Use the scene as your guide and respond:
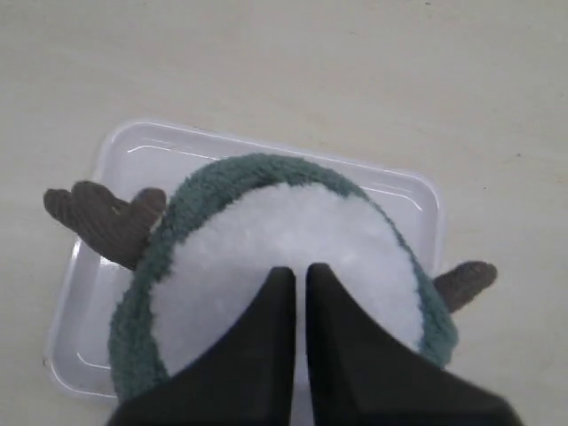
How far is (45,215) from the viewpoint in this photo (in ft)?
1.024

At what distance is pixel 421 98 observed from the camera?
36.9 centimetres

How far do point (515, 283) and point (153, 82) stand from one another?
0.323 metres

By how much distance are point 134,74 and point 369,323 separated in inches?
12.22

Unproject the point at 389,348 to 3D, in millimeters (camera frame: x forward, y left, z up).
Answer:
(74, -18, -26)

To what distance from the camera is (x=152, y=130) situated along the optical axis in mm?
332

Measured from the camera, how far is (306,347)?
122 mm

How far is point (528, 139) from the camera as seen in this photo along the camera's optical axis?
14.74 inches

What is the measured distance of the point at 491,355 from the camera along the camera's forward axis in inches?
13.13

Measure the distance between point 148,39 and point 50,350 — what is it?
23.7cm

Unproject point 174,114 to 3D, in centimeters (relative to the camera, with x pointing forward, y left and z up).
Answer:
(33.7, 8.3, 6.2)

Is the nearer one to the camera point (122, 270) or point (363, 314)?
point (363, 314)

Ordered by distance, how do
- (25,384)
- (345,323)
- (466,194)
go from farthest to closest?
(466,194) > (25,384) > (345,323)

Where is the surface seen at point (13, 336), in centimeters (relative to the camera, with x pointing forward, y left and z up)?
(29.4, 17.9, -9.4)

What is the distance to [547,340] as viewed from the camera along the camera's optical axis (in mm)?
342

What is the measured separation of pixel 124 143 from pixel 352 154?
0.175m

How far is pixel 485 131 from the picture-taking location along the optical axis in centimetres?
37.1

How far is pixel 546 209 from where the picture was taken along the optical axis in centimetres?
36.4

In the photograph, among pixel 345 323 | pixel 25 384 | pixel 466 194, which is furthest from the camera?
pixel 466 194

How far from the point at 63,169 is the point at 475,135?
32.5cm

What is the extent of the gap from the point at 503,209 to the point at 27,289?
1.187 feet

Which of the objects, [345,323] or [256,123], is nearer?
[345,323]
